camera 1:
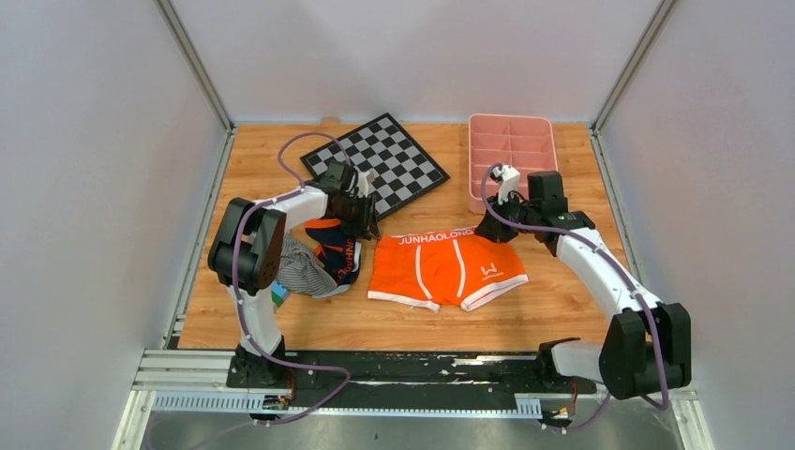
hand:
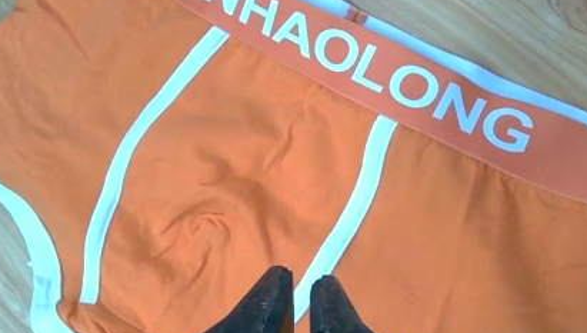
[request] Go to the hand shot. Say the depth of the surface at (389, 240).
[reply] Maybe 0.263 m.
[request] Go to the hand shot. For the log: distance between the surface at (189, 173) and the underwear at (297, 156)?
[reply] Looks like 0.052 m.
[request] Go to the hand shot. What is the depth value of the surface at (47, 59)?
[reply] I'd estimate 0.329 m.
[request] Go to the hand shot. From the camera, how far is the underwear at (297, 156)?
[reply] Roughly 0.276 m from the viewpoint.
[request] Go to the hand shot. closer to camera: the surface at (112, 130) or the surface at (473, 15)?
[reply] The surface at (473, 15), I think.
